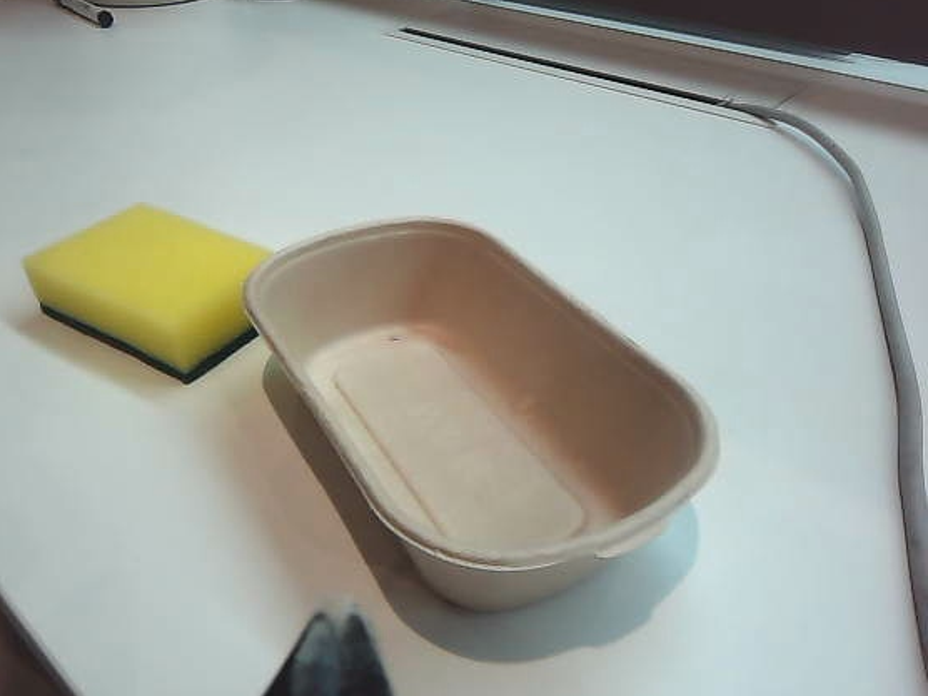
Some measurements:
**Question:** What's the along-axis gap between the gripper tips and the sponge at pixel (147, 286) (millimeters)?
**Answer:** 236 millimeters

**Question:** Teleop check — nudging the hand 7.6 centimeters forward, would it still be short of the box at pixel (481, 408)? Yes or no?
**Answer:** yes

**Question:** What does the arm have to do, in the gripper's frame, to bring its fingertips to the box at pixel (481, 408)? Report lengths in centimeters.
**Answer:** 3.7 centimeters to the right; 10.8 centimeters down; 18.9 centimeters forward

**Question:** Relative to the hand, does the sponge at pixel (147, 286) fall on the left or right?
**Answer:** left

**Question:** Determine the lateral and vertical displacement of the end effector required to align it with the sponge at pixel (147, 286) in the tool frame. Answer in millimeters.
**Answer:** 110 millimeters to the left; 78 millimeters down

